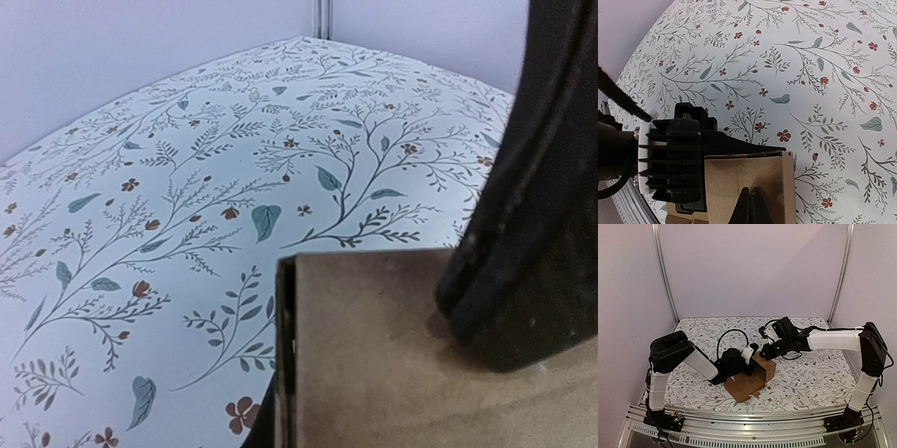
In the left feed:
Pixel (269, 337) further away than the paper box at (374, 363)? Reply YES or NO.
YES.
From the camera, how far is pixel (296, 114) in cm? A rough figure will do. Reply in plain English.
I'd say 32 centimeters.
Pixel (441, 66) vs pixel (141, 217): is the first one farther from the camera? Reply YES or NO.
YES.
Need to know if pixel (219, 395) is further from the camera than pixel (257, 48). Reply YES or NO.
NO.
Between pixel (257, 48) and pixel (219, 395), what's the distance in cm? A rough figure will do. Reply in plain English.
approx 58 centimeters
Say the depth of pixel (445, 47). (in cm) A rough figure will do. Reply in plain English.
It's 48 centimeters away.
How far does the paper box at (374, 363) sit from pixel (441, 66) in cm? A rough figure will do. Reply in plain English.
I'd say 62 centimeters.
